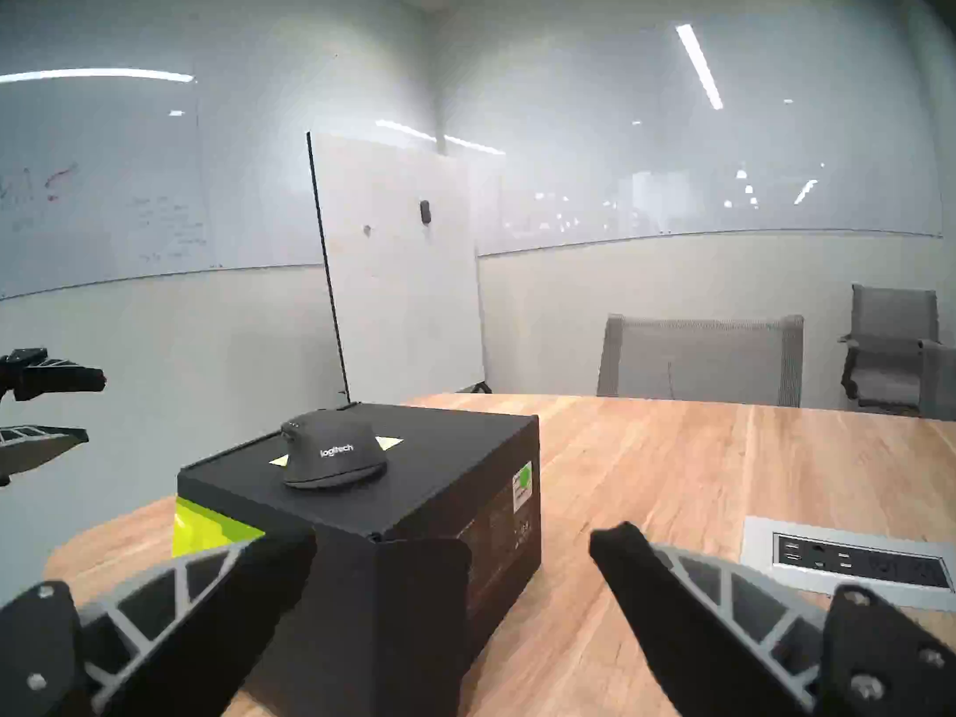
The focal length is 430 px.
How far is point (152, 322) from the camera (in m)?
1.64
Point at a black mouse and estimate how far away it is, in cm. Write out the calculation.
Pixel: (333, 448)
Edges: (287, 451), (379, 445)
Apparent size = sqrt((379 - 287)**2 + (451 - 445)**2) = 92 px
Actual size ~ 6.0 cm
Distance from the camera = focal length * actual size / apparent size = 430 * 6.0 / 92 = 28.0 cm
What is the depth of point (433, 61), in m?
2.77
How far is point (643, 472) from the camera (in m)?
0.58
